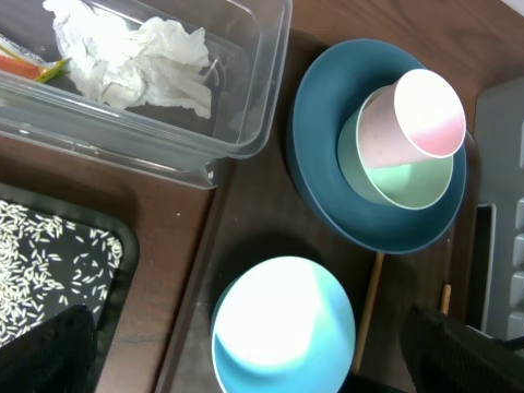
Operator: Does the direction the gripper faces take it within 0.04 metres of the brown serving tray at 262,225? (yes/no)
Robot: no
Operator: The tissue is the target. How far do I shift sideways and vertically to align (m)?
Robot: 0.085 metres left, 0.043 metres up
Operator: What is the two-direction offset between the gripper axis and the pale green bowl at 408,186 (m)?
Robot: 0.158 metres right, 0.069 metres down
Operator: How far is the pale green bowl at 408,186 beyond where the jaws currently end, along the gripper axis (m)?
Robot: 0.241 metres
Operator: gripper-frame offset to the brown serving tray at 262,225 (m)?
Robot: 0.016 metres right, 0.092 metres down, 0.206 metres forward
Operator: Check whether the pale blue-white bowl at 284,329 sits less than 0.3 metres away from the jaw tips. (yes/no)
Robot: yes
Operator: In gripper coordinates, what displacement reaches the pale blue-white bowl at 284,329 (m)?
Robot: 0.034 metres right, 0.167 metres down, 0.156 metres forward
